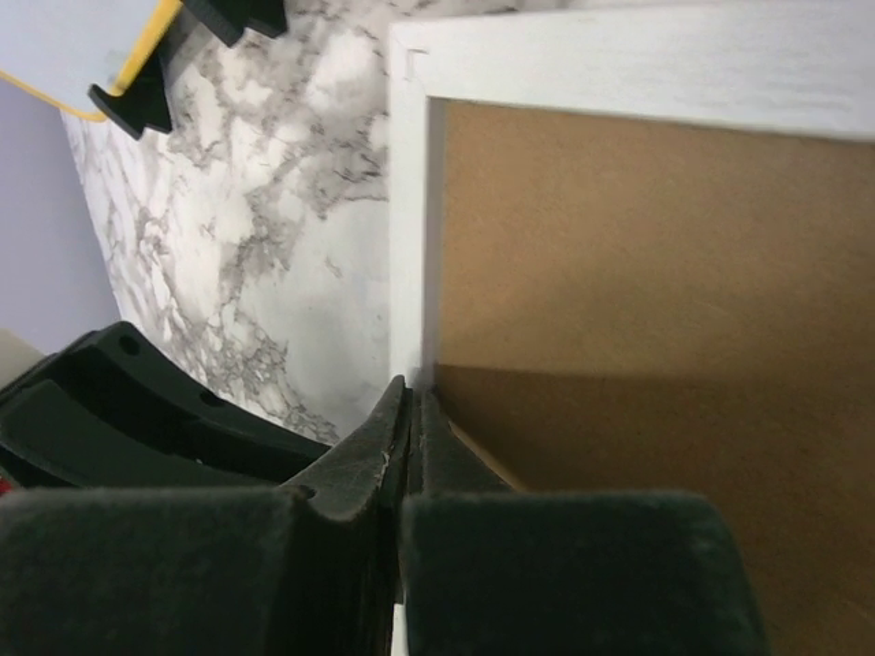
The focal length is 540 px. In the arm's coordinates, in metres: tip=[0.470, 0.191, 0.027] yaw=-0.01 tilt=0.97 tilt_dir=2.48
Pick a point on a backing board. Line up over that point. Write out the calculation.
Backing board: at (643, 233)
Where the gripper would land: (444, 392)
Error right in the picture ~ 0.057 m
Error up in the picture ~ 0.053 m
Picture right, in the arm's axes = (cos(yaw), sin(yaw)) = (cos(-0.01), sin(-0.01)) = (1.000, -0.010)
Picture up, in the arm's axes = (-sin(yaw), cos(yaw)) = (0.010, 1.000)
Move = error right * picture right + error up * picture up = 0.057 * (1.000, -0.010) + 0.053 * (0.010, 1.000) = (0.058, 0.052) m
Target = tip + move = (0.470, 0.191) + (0.058, 0.052) = (0.528, 0.243) m
Distance to move = sqrt(0.058**2 + 0.052**2) = 0.078 m
Lined up already (within 0.02 m)? 0.078 >= 0.02, so no
